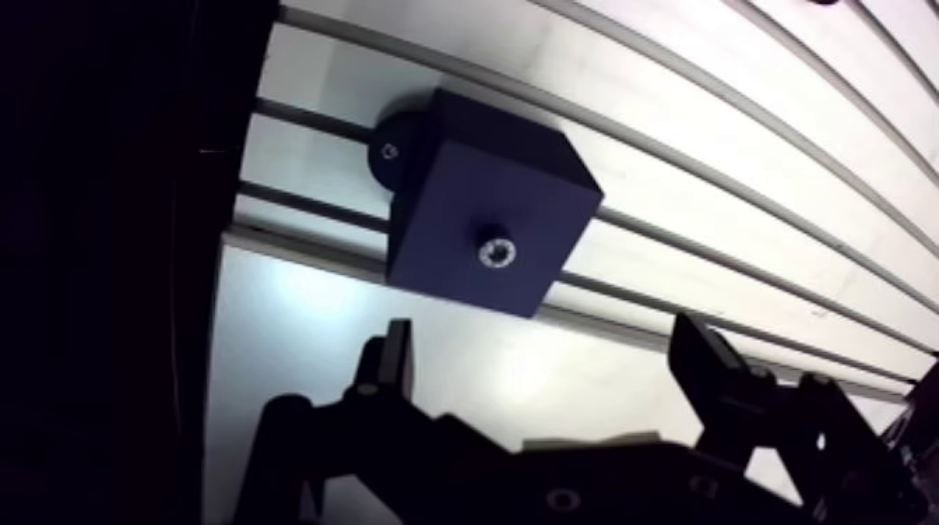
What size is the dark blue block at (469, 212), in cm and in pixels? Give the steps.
Real size ≈ 9.6 cm
Opposite edges: (439, 297), (505, 112)
Apparent size = sqrt((505 - 439)^2 + (297 - 112)^2) = 196 px
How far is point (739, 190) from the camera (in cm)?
31.3
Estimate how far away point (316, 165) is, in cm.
27.9
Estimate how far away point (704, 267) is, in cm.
34.2
